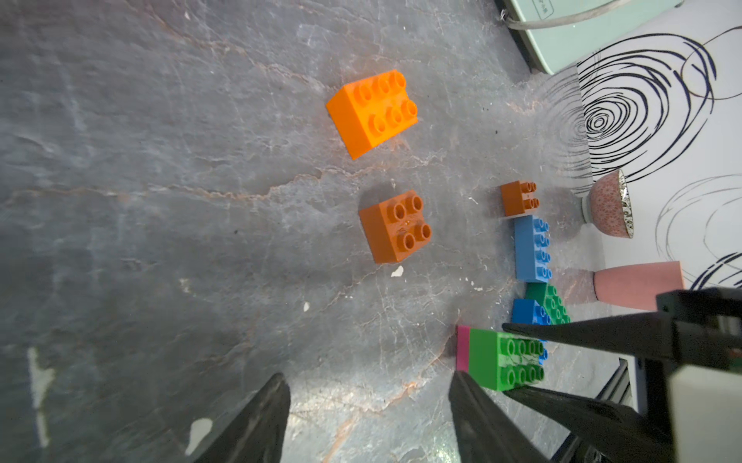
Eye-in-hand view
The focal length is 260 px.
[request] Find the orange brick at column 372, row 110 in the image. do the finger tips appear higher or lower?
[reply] lower
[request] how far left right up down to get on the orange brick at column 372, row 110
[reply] right by 0.1 inches, up by 3.2 inches
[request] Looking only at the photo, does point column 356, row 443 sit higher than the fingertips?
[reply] no
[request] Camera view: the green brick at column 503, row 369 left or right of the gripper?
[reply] right
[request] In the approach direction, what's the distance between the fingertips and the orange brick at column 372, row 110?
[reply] 3.6 inches
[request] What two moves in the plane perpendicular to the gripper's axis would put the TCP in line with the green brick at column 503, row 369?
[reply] right by 3.3 inches, down by 2.1 inches
